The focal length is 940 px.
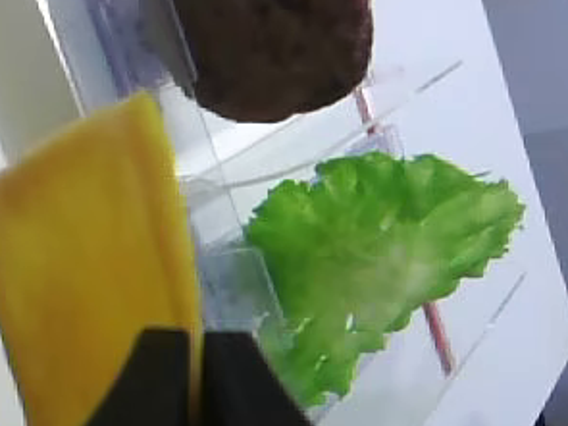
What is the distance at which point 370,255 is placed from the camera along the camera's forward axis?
1.110ft

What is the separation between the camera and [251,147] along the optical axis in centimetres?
38.3

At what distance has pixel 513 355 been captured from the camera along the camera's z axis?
1.893ft

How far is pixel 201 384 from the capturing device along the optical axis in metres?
0.105

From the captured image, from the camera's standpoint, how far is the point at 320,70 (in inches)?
11.96

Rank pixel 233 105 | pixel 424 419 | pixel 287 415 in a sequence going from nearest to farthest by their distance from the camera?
pixel 287 415 → pixel 233 105 → pixel 424 419

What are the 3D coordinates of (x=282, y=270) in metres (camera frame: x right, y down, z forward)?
(-0.001, 0.021, 0.348)

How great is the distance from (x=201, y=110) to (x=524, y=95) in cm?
134.7

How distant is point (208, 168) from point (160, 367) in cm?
25.7

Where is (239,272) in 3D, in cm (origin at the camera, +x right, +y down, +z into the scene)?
(-1.6, 2.1, 33.8)

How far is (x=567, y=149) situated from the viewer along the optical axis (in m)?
1.998

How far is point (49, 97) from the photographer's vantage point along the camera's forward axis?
274 mm

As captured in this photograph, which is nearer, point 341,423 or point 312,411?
point 312,411

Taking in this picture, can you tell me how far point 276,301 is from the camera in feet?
1.088

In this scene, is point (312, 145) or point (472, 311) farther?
point (472, 311)

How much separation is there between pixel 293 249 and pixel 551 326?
342 millimetres

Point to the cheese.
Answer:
(85, 272)

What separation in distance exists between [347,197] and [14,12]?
130 mm
